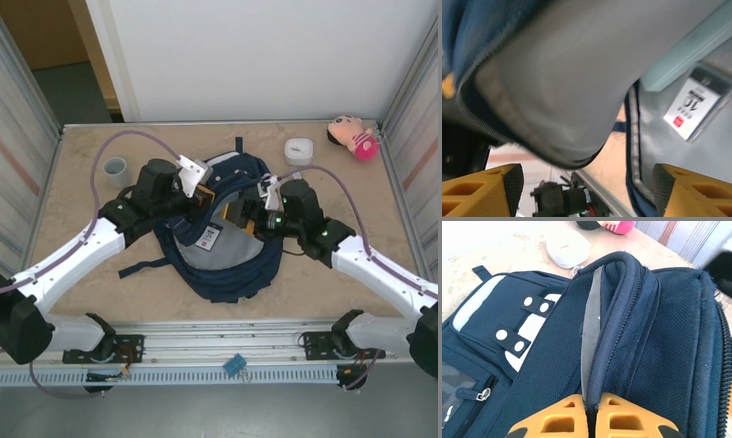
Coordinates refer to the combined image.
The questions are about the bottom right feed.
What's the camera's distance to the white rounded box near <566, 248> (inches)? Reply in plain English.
About 19.0 in from the camera.
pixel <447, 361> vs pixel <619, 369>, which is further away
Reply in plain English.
I'd go with pixel <447, 361>.
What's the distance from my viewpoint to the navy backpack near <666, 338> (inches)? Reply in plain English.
Roughly 3.9 in.
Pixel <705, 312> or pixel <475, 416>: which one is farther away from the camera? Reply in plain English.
Pixel <475, 416>.
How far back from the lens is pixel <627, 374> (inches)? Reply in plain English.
I'd say 3.9 in.
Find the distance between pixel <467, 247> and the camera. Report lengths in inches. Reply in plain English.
I'd estimate 19.3 in.
